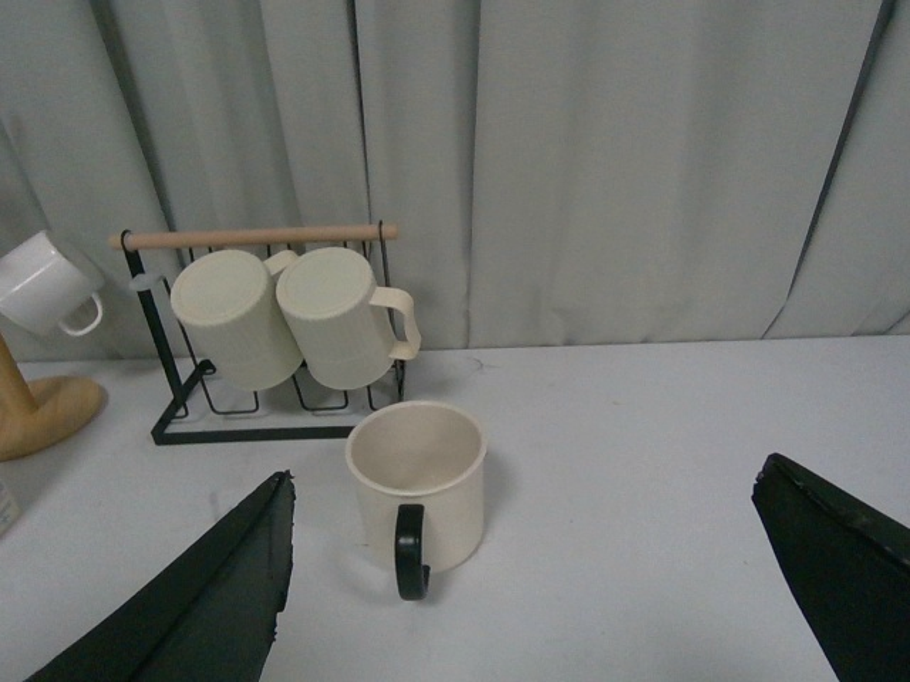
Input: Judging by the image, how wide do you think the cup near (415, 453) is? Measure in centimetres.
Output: 8.2cm
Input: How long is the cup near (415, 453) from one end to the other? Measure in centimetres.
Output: 11.8cm
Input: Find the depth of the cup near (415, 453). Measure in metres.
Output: 0.440m
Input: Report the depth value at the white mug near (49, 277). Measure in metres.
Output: 0.471m
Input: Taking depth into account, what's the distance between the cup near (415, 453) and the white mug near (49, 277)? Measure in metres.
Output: 0.343m
